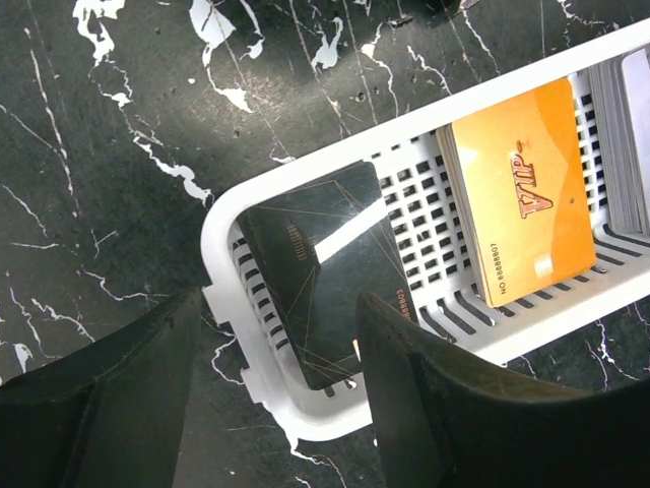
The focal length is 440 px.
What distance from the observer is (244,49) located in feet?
0.570

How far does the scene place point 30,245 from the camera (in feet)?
0.543

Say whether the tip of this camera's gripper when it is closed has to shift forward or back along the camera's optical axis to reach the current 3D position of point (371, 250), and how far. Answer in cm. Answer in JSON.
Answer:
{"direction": "forward", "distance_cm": 3.6}

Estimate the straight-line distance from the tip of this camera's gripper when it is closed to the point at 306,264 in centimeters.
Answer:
3.1

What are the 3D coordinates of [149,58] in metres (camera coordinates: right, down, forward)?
(-0.068, -0.072, 0.164)

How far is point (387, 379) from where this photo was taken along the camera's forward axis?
0.105 m

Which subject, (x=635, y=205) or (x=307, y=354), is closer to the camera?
(x=307, y=354)

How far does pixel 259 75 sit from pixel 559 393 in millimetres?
155

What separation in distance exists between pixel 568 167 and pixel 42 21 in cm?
21.8

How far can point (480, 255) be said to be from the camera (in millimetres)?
195

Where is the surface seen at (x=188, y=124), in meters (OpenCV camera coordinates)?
(-0.055, -0.048, 0.173)

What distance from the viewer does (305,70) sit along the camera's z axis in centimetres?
18.2

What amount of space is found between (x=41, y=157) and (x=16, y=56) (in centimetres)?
3.7

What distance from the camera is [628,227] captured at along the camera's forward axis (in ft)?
0.745

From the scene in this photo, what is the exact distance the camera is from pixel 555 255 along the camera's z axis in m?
0.204

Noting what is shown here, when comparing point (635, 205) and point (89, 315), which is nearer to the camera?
point (89, 315)

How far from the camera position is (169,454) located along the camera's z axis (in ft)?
0.351

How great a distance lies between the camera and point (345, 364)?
191mm

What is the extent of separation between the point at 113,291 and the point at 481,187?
0.526 ft

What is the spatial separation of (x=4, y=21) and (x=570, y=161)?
230mm

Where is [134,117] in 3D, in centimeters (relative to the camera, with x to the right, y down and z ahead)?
(-7.5, -5.0, 16.7)

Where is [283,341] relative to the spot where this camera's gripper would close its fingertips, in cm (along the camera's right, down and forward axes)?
(-0.2, 2.6, 5.5)

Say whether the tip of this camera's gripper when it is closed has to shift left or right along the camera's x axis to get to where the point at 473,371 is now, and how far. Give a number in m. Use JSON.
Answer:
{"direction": "right", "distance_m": 0.044}

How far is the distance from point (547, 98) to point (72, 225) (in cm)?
19.9

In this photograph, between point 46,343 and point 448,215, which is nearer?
point 46,343
